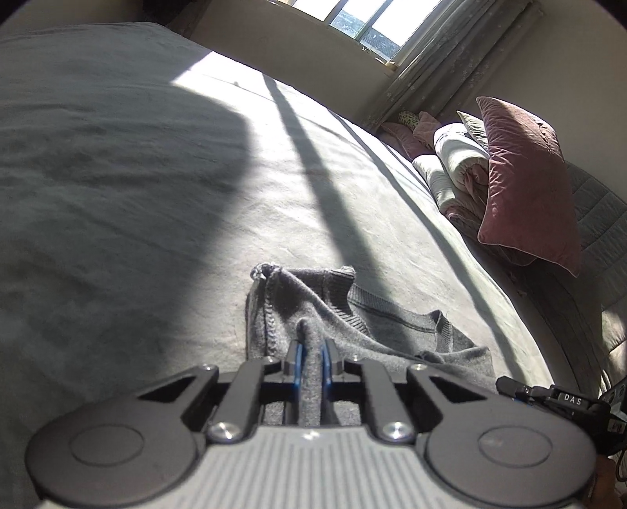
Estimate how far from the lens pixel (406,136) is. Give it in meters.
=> Around 1.721 meters.
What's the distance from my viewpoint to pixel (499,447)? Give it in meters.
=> Looks like 0.050 meters.
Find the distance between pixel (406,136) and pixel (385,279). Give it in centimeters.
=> About 175.8 centimeters.
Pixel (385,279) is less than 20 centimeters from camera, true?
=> Nope
